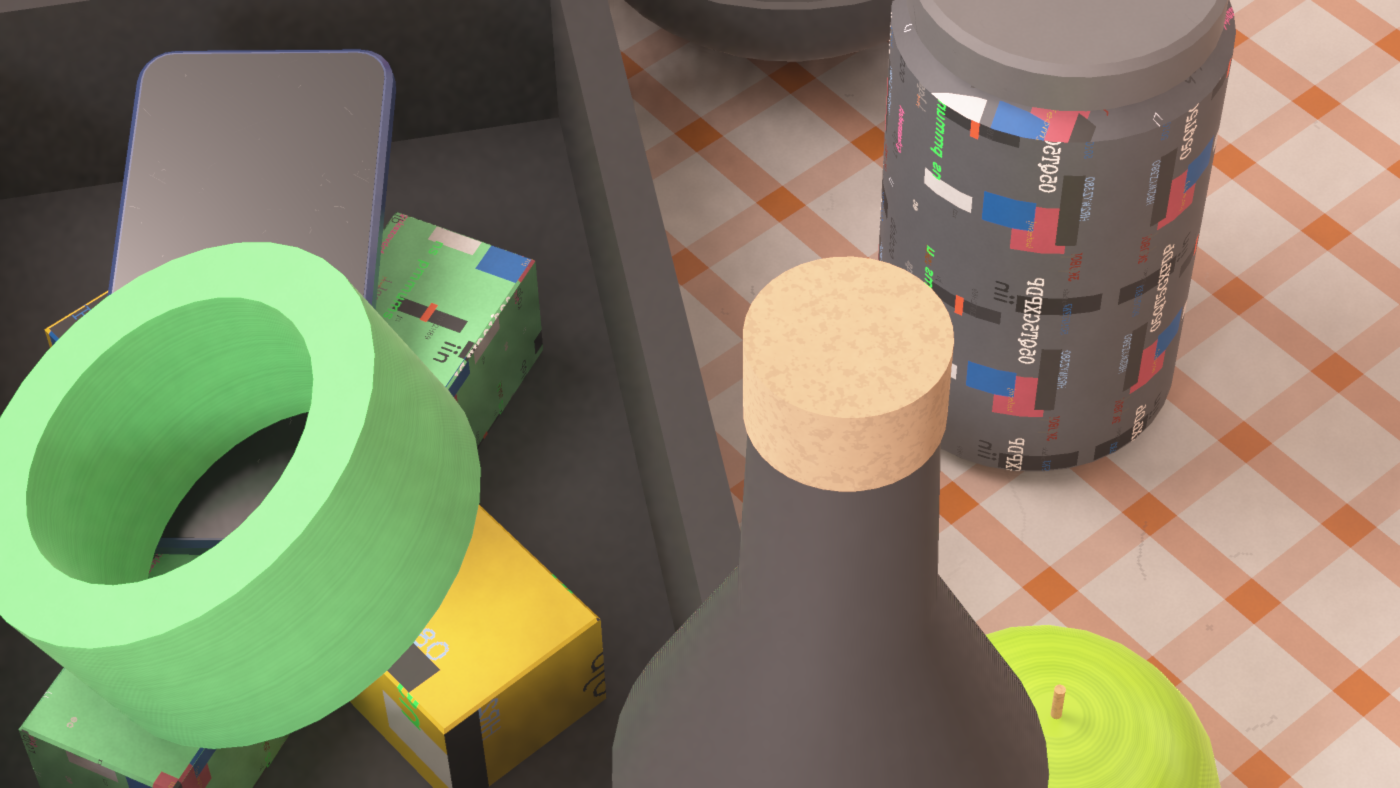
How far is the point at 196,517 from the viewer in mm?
695

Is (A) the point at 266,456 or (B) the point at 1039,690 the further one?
(A) the point at 266,456

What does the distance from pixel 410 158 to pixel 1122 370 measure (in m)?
0.230

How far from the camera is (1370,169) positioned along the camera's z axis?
831mm

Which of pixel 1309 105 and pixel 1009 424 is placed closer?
pixel 1009 424

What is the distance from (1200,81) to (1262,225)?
161 mm

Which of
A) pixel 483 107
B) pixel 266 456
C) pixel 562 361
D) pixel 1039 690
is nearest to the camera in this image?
pixel 1039 690

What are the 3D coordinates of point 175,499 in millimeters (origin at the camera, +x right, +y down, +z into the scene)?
(-128, 26, 688)

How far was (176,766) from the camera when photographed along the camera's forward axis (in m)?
0.659

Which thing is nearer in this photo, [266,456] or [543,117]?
[266,456]

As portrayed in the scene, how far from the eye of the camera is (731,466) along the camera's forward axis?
0.765m

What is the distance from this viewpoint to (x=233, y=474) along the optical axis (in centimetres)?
69.9

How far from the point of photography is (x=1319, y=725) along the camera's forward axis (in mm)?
711

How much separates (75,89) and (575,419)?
173 mm

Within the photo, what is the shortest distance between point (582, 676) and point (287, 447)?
9.3 centimetres

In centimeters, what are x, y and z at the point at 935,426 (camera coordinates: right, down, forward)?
(3.4, 0.5, 40.4)

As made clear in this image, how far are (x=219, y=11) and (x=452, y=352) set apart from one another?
12.8 centimetres

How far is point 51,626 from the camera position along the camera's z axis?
614 millimetres

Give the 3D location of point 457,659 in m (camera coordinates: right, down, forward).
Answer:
(-0.058, 0.064, 0.679)

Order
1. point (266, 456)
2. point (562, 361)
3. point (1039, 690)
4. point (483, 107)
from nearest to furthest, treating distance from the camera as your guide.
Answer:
point (1039, 690), point (266, 456), point (562, 361), point (483, 107)

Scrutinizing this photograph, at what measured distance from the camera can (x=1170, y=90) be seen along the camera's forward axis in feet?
2.166

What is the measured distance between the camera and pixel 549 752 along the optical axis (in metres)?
0.705

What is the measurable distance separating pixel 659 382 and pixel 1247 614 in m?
0.170
